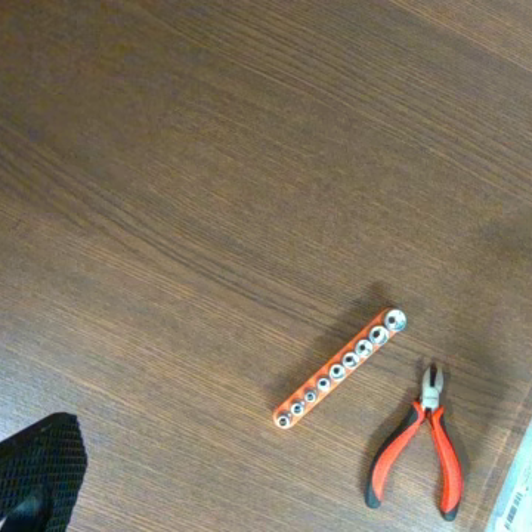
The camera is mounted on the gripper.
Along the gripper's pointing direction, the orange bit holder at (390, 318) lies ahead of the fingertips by nine inches.
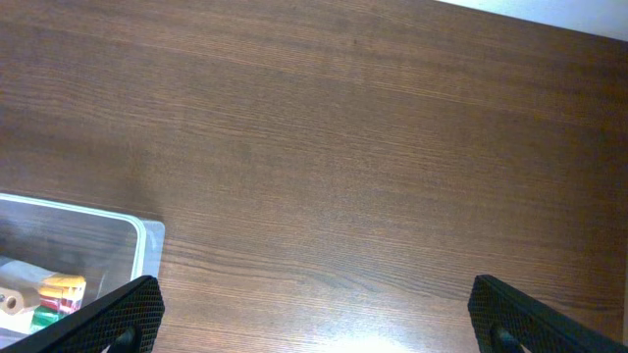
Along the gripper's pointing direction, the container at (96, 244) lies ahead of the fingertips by nine inches.
